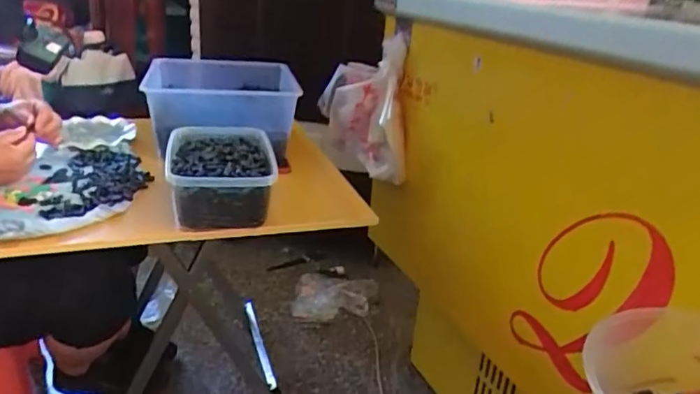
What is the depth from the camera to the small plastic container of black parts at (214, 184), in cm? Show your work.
Opposite edges: (164, 175), (278, 175)
Real span parallel to the image plane ≈ 19.0 cm
Span in the image = 278 - 164 = 114 px
Focal length ≈ 540 px
Depth = focal length × real span / span in the image = 540 × 19.0 / 114 = 90.0 cm
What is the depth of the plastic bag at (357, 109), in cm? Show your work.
Opposite edges: (399, 32), (396, 185)
Real span parallel to the image plane ≈ 32.8 cm
Span in the image = √((399 - 396)² + (185 - 32)²) = 153 px
Depth = focal length × real span / span in the image = 540 × 32.8 / 153 = 115.8 cm
